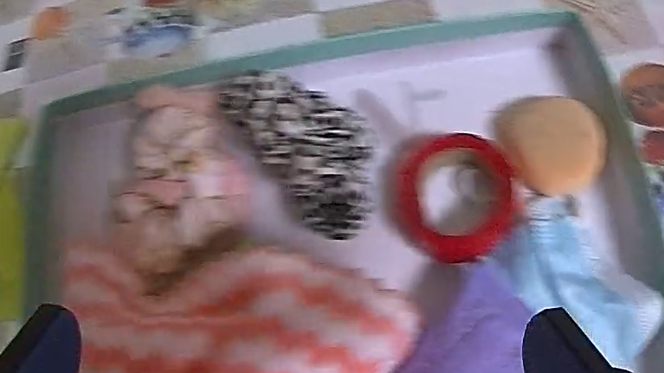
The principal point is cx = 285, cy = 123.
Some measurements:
Along the camera axes (x right, y down, z forward), how far is the blue face mask from the camera in each direction? Give signed values in centimeters. (11.9, 5.6, 19.2)
x, y, z in centimeters of the peach sponge relative to the camera (x right, y down, z forward)? (11.8, -0.3, 22.6)
